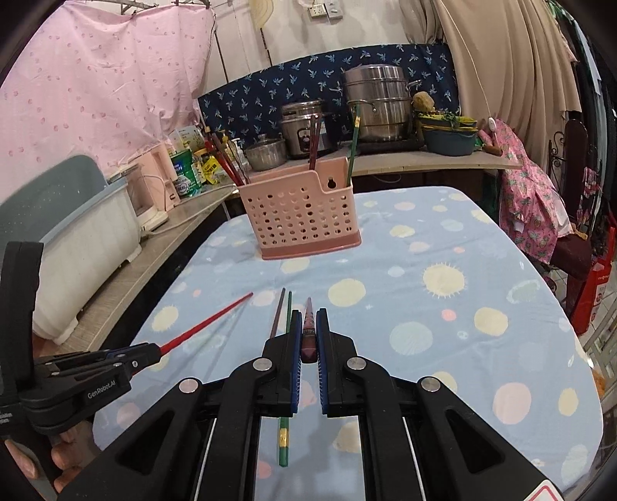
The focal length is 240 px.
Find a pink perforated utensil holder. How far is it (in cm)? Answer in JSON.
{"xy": [300, 212], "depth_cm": 38.6}
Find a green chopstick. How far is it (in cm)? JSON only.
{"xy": [356, 120], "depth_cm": 35.4}
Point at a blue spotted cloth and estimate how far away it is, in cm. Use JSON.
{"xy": [435, 293], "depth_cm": 28.2}
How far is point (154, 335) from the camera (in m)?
0.33
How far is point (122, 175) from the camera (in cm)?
51.2
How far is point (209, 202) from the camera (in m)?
0.68
